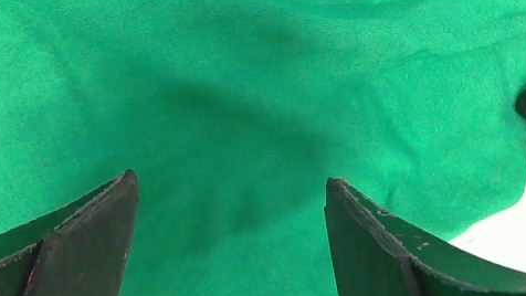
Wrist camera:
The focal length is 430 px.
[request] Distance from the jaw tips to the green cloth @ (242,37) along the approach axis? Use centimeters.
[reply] 4.8
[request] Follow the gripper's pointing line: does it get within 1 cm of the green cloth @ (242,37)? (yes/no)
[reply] No.
